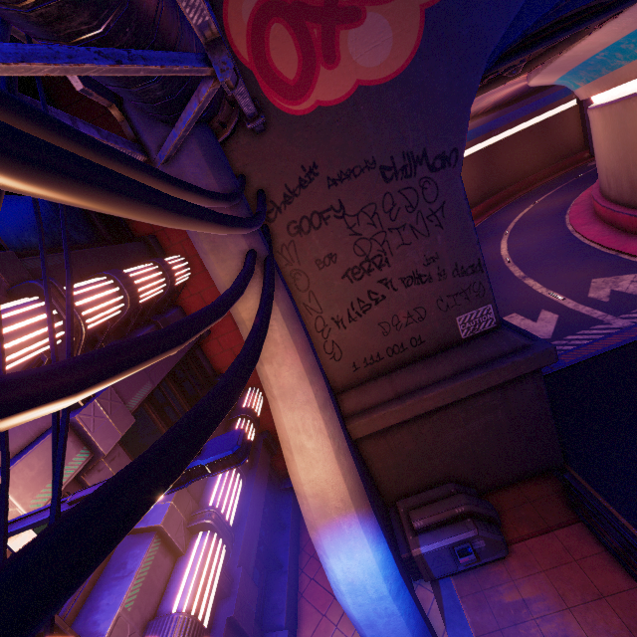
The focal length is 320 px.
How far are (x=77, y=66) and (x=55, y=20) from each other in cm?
36

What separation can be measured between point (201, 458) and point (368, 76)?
731 centimetres

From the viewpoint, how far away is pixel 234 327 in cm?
993

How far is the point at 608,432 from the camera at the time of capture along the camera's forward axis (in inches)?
368

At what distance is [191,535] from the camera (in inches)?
225

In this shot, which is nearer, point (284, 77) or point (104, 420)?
point (104, 420)

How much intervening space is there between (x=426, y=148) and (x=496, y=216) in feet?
126

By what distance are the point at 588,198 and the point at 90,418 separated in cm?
3990

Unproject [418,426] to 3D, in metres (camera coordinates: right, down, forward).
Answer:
(2.61, 2.82, 8.30)

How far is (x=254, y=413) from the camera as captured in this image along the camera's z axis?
30.2ft

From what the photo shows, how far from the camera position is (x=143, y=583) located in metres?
4.64

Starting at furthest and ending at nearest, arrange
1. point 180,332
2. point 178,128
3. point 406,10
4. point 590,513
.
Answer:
point 590,513 > point 406,10 > point 178,128 > point 180,332

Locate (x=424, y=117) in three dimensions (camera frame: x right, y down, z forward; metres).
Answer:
(2.19, -4.13, 6.57)

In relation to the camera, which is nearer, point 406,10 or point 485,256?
point 406,10

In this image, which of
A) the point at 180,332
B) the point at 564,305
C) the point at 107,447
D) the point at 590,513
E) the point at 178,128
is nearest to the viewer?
the point at 180,332

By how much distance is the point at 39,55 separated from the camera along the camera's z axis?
7.40 ft

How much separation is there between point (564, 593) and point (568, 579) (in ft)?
1.02

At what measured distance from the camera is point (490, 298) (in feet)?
25.5

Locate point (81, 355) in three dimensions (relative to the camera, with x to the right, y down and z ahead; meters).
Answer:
(-1.02, 0.16, 1.37)

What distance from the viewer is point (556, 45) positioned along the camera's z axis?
45.7 ft

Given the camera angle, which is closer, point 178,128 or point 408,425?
point 178,128

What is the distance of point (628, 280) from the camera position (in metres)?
15.8

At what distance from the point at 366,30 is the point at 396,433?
29.2 feet
